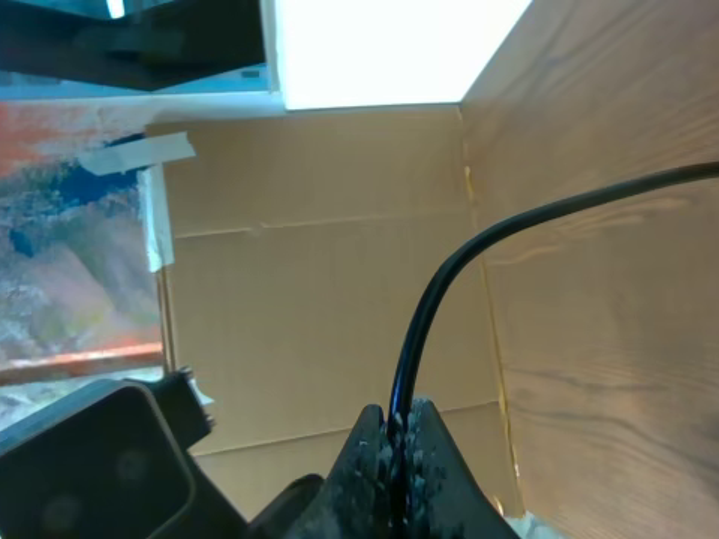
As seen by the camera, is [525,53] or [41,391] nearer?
[525,53]

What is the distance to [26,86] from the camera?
2.828ft

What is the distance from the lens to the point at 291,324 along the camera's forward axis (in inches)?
34.35

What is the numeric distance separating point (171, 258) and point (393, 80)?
19.87 inches

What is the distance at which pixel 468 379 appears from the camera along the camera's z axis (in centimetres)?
90.9

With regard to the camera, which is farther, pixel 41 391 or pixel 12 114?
pixel 12 114

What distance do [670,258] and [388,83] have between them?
591 millimetres

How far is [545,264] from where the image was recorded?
70.8 cm

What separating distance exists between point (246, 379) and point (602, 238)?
605mm

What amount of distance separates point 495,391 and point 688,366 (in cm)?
47.6

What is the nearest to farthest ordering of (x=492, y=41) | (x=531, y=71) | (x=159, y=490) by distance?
1. (x=159, y=490)
2. (x=531, y=71)
3. (x=492, y=41)

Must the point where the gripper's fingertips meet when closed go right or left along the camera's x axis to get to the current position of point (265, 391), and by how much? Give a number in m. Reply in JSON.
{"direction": "left", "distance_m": 0.165}

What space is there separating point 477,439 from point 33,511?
87.3 cm

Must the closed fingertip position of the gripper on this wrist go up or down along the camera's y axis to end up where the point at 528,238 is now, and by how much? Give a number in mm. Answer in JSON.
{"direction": "up", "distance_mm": 83}

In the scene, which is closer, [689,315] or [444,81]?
[689,315]

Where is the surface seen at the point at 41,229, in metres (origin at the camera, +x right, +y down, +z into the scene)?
(-0.528, -0.066, 0.833)

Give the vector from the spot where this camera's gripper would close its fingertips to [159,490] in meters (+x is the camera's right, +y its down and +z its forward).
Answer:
(-0.061, 0.027, 0.044)

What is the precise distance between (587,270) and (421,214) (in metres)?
0.39

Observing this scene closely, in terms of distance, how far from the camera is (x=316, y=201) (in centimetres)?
91.0

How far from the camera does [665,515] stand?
513 millimetres

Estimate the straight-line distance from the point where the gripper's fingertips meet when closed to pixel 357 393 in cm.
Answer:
80.0

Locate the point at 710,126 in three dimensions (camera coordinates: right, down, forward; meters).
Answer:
(0.308, -0.125, 0.405)

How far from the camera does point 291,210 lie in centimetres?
90.1

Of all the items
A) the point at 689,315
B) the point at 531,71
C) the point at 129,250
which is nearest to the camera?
the point at 689,315

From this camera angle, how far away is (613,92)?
0.52 metres

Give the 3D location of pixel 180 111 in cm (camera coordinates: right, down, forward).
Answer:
(-32.3, -28.7, 89.6)

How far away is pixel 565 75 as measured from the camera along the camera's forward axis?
0.61 meters
